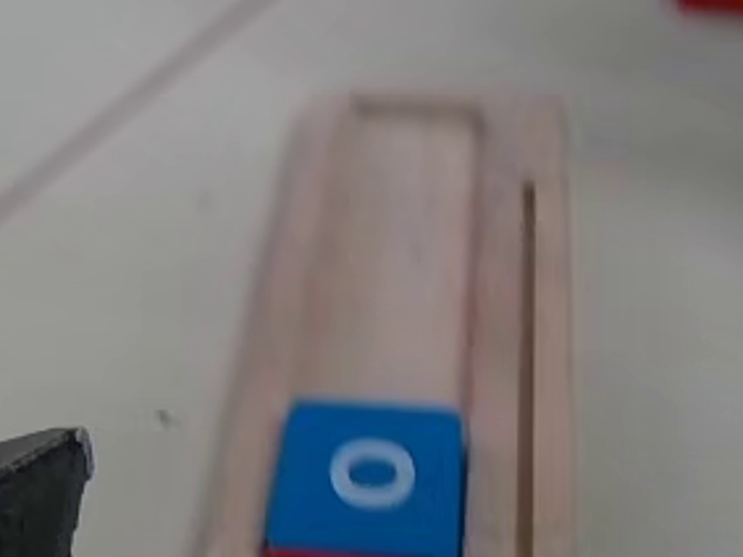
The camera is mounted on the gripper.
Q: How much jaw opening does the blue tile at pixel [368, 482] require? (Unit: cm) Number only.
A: 3.0
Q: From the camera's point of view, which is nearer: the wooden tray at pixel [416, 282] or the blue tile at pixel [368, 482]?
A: blue tile
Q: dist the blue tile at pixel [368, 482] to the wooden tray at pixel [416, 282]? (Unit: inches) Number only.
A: 2.1
